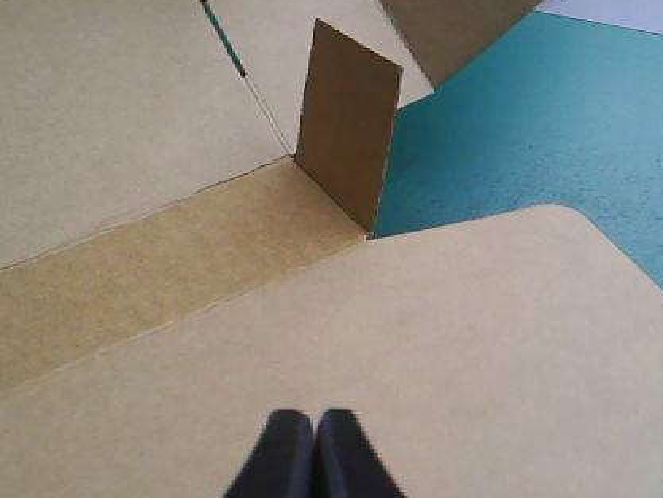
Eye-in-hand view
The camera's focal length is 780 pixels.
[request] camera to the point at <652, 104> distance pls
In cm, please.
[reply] about 60cm
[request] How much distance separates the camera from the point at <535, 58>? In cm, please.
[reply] about 66cm
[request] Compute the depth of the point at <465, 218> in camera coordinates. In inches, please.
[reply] about 19in
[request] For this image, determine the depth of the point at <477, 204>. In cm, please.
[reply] about 49cm
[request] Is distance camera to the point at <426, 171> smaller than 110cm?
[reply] yes
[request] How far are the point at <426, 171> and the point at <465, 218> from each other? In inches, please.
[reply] about 2in
